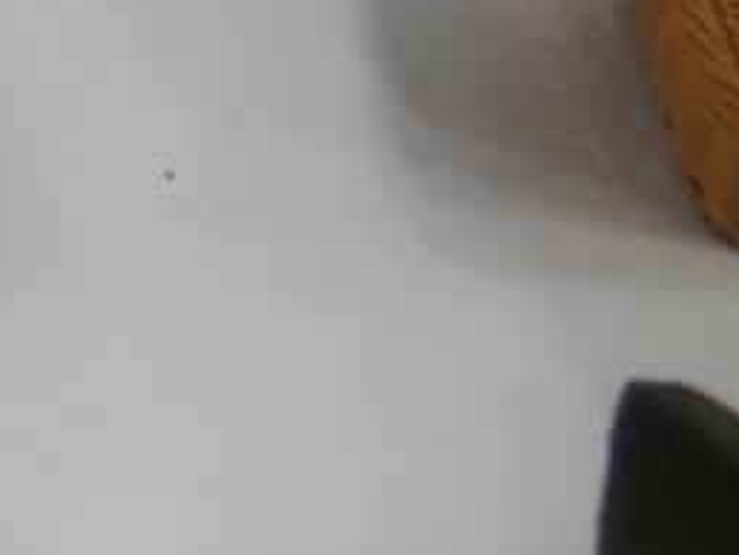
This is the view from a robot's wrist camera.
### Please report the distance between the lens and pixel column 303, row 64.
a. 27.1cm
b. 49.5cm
b

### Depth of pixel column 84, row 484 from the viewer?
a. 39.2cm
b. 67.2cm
a

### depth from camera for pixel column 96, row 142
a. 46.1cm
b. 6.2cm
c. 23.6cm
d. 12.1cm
a

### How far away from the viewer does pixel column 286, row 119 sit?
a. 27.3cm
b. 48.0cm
b

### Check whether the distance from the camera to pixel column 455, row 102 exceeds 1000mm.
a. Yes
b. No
b

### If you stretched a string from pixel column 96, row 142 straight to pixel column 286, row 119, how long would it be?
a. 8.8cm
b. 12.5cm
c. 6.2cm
c

